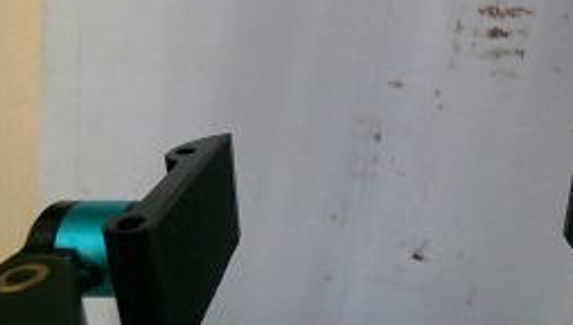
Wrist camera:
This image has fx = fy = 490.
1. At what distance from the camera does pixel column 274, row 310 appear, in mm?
approx. 318 mm
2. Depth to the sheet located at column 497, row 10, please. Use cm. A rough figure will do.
approx. 25 cm
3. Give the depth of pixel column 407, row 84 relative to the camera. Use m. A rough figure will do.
approx. 0.27 m
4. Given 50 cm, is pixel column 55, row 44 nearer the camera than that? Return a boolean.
true
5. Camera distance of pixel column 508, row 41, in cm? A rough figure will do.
approx. 25 cm
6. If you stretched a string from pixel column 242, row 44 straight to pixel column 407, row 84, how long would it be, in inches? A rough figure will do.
approx. 4 in
